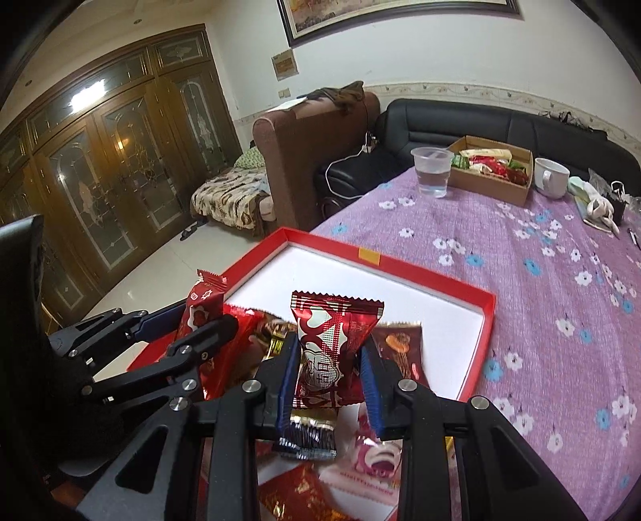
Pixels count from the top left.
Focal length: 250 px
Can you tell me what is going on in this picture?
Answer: A black gripper holds a shiny red packet above a red-rimmed white tray of other wrapped snacks, beside a flowered purple cloth in a living room.
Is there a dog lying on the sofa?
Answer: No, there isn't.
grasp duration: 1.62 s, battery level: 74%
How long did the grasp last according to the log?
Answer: The grasp lasted 1.62 s.
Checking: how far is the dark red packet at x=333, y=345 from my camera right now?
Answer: 0.11 m
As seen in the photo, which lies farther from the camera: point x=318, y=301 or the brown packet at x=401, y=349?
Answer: the brown packet at x=401, y=349
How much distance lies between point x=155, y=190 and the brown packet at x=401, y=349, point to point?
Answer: 3.01 m
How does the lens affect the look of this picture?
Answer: The wide-angle lens makes the room look curved and darkens the corners.
